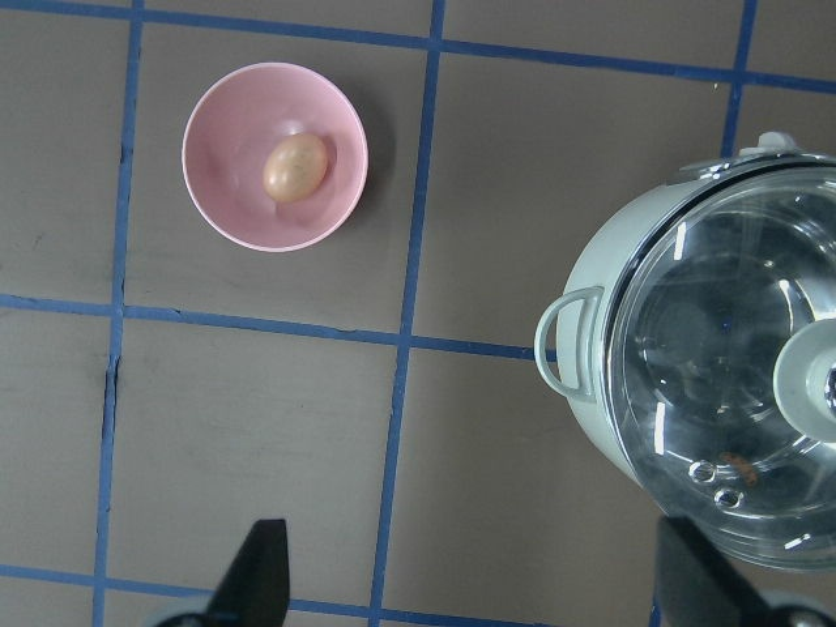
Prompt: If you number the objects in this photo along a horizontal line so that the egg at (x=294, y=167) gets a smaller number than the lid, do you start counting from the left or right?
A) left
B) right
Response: A

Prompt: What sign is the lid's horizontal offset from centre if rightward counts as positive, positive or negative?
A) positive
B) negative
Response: A

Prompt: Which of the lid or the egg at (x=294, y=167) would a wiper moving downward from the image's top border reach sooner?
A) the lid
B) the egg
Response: B

